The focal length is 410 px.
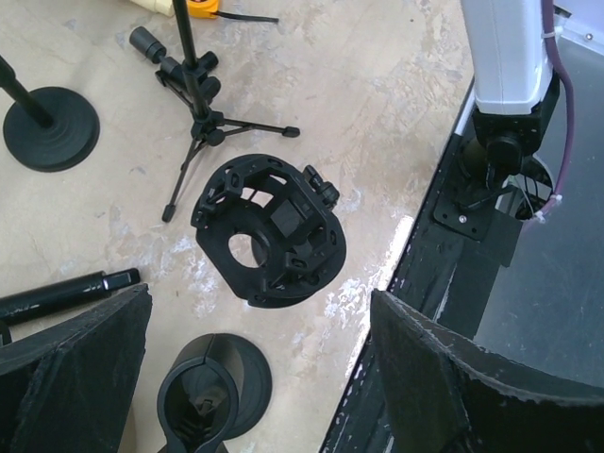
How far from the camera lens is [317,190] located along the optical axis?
313 mm

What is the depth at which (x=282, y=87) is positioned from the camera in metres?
0.543

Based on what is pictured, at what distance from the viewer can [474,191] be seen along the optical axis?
0.514 meters

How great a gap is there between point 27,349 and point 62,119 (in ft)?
1.582

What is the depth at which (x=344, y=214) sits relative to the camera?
50.9 centimetres

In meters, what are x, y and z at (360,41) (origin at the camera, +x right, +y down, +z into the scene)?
(0.081, -0.260, 0.577)

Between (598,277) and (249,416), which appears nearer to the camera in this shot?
(249,416)

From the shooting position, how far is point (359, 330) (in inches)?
18.69

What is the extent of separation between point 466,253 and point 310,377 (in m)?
0.241

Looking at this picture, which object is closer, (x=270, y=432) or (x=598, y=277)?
(x=270, y=432)

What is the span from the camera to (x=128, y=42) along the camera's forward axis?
530 millimetres

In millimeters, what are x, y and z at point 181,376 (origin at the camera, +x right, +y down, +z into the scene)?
(-67, 82, 219)

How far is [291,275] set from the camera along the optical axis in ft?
0.798

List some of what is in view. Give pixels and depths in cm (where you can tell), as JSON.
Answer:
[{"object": "black ring-shaped shock mount", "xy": [268, 231]}, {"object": "small black tripod stand", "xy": [198, 127], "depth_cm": 44.1}]

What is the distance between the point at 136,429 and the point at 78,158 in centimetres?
31.8

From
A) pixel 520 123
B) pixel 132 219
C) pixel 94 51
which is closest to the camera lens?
pixel 520 123

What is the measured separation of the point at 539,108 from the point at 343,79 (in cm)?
25.3

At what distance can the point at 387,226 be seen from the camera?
0.512 meters
